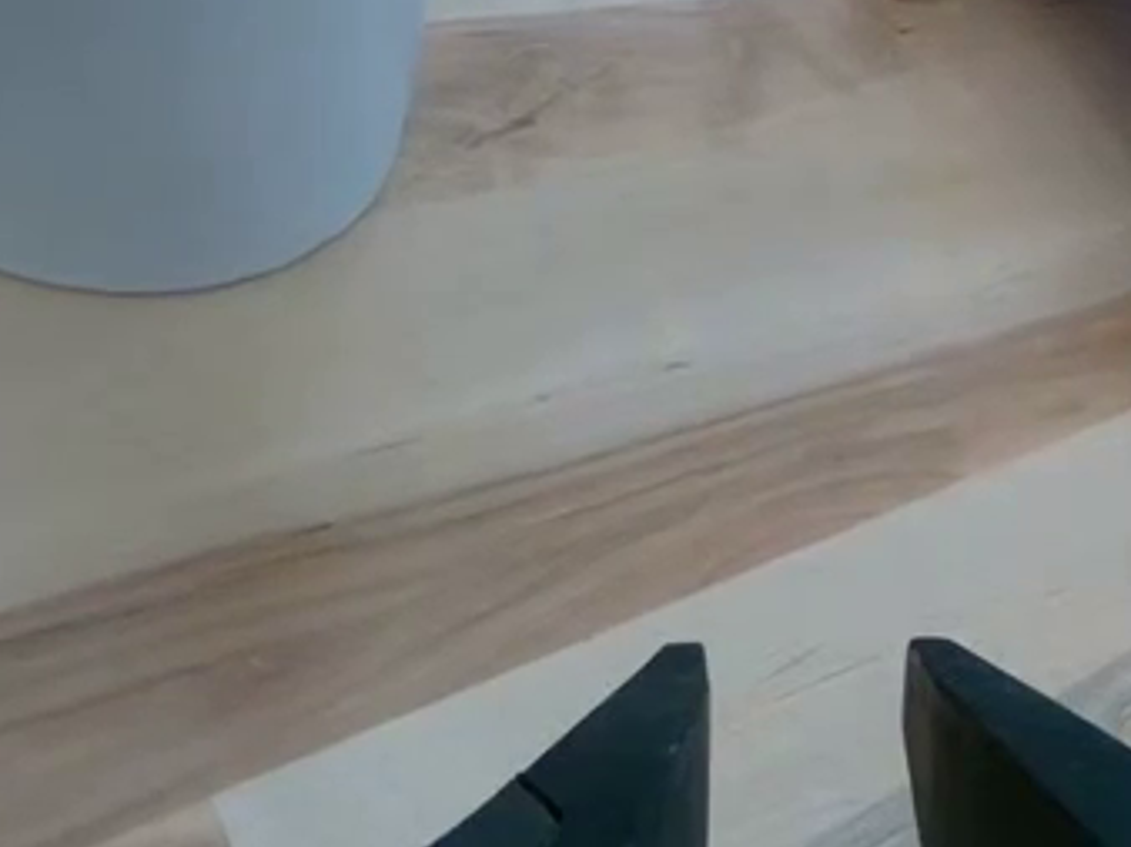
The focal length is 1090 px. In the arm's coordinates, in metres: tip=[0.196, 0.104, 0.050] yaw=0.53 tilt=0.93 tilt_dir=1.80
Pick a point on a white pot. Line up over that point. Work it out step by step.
White pot: pixel (98, 61)
Going straight down, the gripper lands at: (630, 819)
Gap right in the image ≈ -0.084 m
Gap up in the image ≈ 0.069 m
Image right, in the arm's axes = (cos(yaw), sin(yaw)) = (cos(0.53), sin(0.53)) = (0.863, 0.506)
Image up, in the arm's axes = (-sin(yaw), cos(yaw)) = (-0.506, 0.863)
Move = gap right × image right + gap up × image up = -0.084 × (0.863, 0.506) + 0.069 × (-0.506, 0.863) = (-0.107, 0.017) m
New position = tip + move = (0.196, 0.104) + (-0.107, 0.017) = (0.089, 0.121) m
Distance to move = √((-0.107)² + 0.017²) = 0.108 m
Lined up already (within 0.02 m)? 0.108 ≥ 0.02, so no
